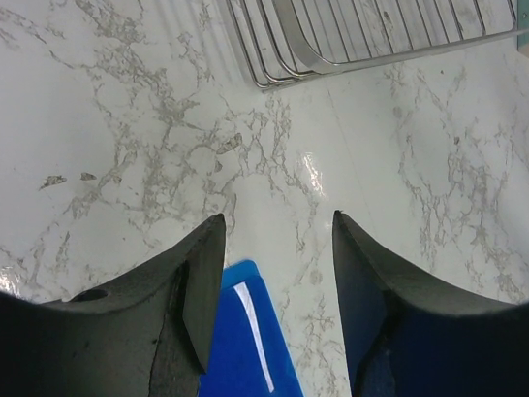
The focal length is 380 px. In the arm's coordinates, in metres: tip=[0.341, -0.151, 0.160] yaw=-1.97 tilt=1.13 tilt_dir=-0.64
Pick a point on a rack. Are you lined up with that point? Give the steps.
Rack: pixel (318, 9)
Going straight down, the gripper lands at: (188, 237)
Error right in the picture ≈ 0.114 m
Error up in the picture ≈ 0.219 m
Picture right, in the arm's axes = (cos(yaw), sin(yaw)) = (cos(-1.97), sin(-1.97)) = (-0.389, -0.921)
Picture up, in the arm's axes = (-sin(yaw), cos(yaw)) = (0.921, -0.389)
Move = error right * picture right + error up * picture up = 0.114 * (-0.389, -0.921) + 0.219 * (0.921, -0.389) = (0.157, -0.190) m
Target = tip + move = (0.341, -0.151) + (0.157, -0.190) = (0.498, -0.341) m
Length of the move = sqrt(0.157^2 + (-0.190)^2) = 0.246 m
Lined up (within 0.02 m)? 0.246 >= 0.02, so no
